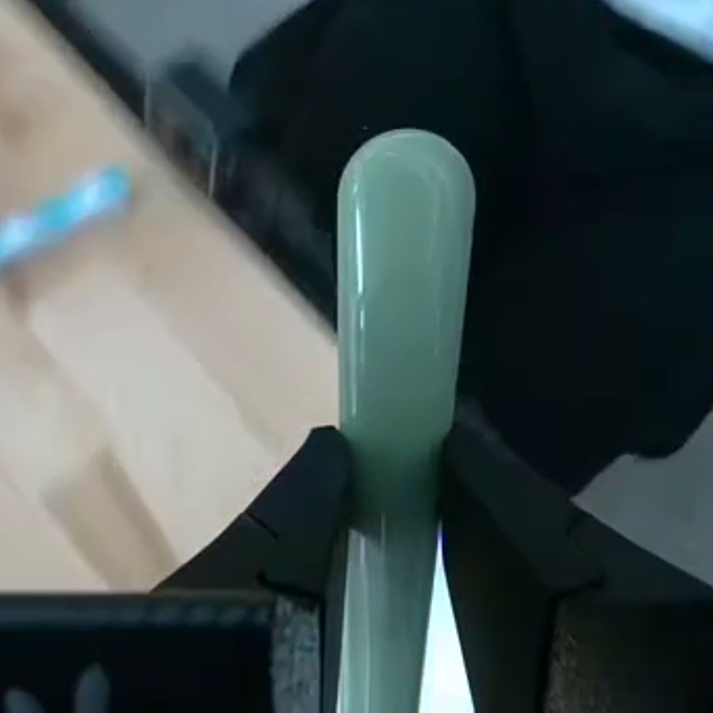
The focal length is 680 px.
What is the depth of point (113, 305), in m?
0.281
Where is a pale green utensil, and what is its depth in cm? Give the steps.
Pixel: (405, 190)
Endpoints: (340, 421), (451, 421)
Size in the image = 451 − 340 = 111 px
True size ≈ 1.6 cm
Distance = focal length × true size ÷ size in the image = 680 × 1.6 ÷ 111 = 9.8 cm
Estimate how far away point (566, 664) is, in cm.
5.7
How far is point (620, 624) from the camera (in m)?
0.049
